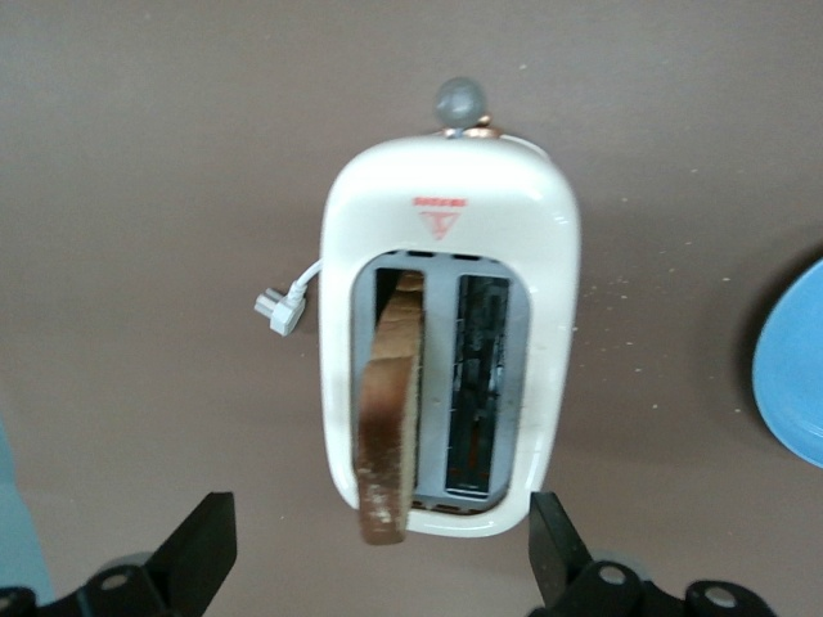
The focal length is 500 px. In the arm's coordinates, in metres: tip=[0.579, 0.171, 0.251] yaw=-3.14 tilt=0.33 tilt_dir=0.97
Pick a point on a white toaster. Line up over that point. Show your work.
White toaster: at (452, 333)
Going straight down, the gripper lands at: (411, 427)
Error right in the picture ≈ 0.010 m
Error up in the picture ≈ 0.017 m
Picture right, in the arm's axes = (cos(yaw), sin(yaw)) = (cos(-3.14), sin(-3.14)) = (-1.000, -0.002)
Picture up, in the arm's axes = (-sin(yaw), cos(yaw)) = (0.002, -1.000)
Move = error right × picture right + error up × picture up = 0.010 × (-1.000, -0.002) + 0.017 × (0.002, -1.000) = (-0.010, -0.017) m
New position = tip + move = (0.579, 0.171) + (-0.010, -0.017) = (0.569, 0.154) m
Length of the move = √((-0.010)² + (-0.017)²) = 0.01972 m
Lined up to begin with (within 0.02 m)? 0.01972 < 0.02, so yes
